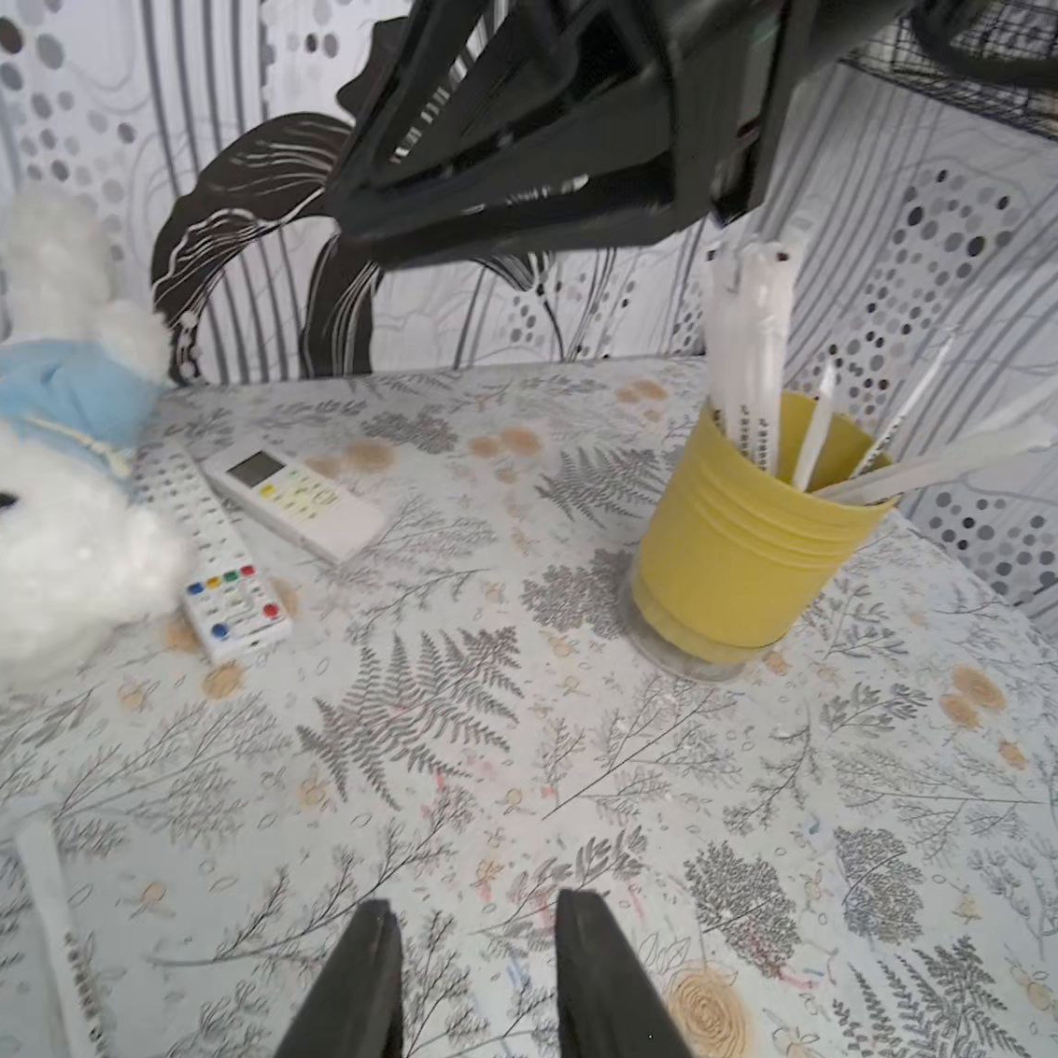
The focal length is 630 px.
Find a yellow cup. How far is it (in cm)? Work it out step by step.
Position in the image: (743, 546)
Endpoints: (671, 478), (814, 599)
Size in pixels = sqrt((814 - 671)^2 + (599 - 478)^2) = 187 px
Actual size ≈ 10.4 cm
Distance = focal length * actual size / size in pixels = 630 * 10.4 / 187 = 35.0 cm
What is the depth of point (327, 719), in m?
0.35
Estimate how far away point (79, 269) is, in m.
0.40
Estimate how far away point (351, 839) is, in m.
0.31
